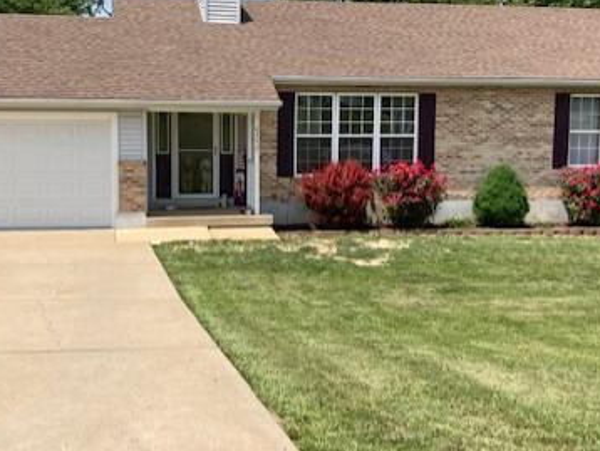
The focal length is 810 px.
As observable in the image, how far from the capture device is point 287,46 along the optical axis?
17.0m

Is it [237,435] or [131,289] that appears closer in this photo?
[237,435]

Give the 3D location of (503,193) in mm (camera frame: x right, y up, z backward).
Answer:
(3970, 631, -16003)

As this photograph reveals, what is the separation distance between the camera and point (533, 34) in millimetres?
18832

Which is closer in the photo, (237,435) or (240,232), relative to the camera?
(237,435)

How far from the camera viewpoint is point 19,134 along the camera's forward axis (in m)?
14.2

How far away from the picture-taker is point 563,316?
9278 mm

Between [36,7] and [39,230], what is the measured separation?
84.1ft

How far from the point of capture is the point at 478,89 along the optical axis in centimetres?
1652

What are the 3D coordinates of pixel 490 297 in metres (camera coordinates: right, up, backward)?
(2.35, -0.88, -10.21)

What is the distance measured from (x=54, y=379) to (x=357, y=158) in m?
11.0

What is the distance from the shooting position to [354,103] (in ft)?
53.1

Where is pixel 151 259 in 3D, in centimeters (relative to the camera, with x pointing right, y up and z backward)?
(-217, -49, -1187)

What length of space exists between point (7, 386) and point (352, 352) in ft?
9.17

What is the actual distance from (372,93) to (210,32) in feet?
13.0

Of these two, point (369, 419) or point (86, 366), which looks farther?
point (86, 366)

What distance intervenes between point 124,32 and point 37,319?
10405 millimetres

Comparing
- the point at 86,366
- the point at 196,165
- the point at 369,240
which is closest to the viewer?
the point at 86,366

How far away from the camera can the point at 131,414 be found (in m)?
5.15

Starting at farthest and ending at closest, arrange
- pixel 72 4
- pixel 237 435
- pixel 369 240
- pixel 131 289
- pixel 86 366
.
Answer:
pixel 72 4 → pixel 369 240 → pixel 131 289 → pixel 86 366 → pixel 237 435

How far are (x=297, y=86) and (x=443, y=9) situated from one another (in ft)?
20.8

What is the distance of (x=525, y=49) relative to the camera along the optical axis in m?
17.8

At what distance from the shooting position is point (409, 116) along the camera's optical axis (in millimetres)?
16453
